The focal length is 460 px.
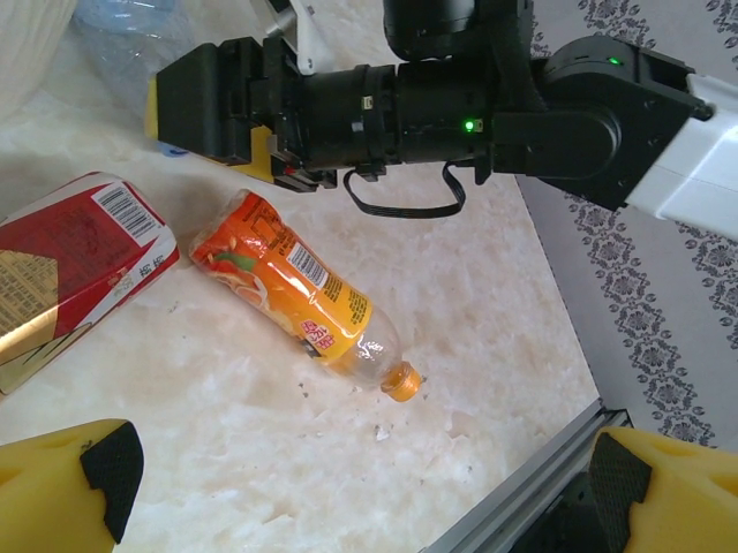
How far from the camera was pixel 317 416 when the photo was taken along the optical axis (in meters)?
0.349

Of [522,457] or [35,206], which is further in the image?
[522,457]

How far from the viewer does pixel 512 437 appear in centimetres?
50.8

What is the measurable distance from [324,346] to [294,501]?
4.32 inches

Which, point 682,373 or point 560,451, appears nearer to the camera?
point 560,451

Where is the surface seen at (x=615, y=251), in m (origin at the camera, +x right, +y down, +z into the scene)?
(0.411, -0.046, 0.729)

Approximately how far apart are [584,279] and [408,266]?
43.2 centimetres

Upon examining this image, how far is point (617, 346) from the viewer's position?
29.09 inches

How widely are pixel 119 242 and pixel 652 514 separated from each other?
237 mm

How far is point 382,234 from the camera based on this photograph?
0.474 metres

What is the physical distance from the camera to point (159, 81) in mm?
244

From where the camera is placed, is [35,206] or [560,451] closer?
[35,206]

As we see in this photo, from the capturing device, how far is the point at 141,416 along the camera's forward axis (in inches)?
10.55

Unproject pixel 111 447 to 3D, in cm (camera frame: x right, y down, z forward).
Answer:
(-4.7, 3.1, 8.5)

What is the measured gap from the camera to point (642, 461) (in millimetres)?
78

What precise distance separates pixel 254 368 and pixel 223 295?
0.057 meters

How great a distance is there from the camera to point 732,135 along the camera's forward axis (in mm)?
192

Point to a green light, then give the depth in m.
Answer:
(469, 123), 0.239 m
